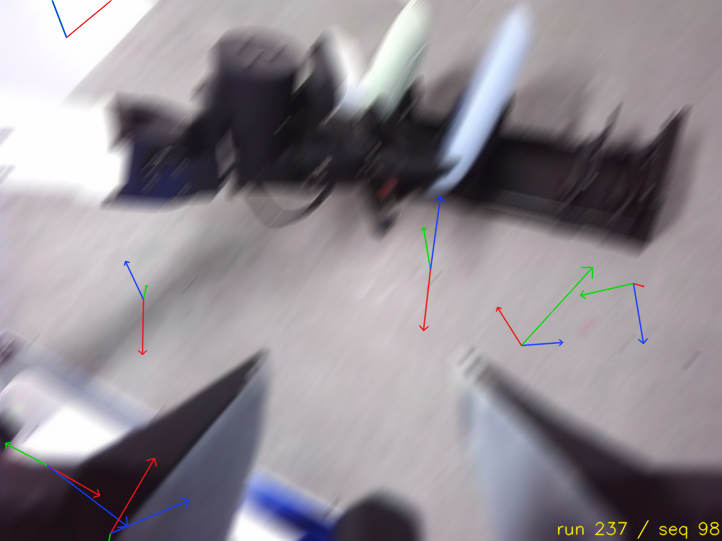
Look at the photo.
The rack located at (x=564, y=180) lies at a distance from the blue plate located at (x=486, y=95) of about 7.0 inches.
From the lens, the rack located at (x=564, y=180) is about 22.5 inches away.
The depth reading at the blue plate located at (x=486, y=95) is 17.6 inches.
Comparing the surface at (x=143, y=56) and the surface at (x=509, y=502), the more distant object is the surface at (x=143, y=56).
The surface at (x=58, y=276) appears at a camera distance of 26.7 inches.
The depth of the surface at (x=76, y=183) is 14.5 inches.
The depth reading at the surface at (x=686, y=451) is 16.5 inches.
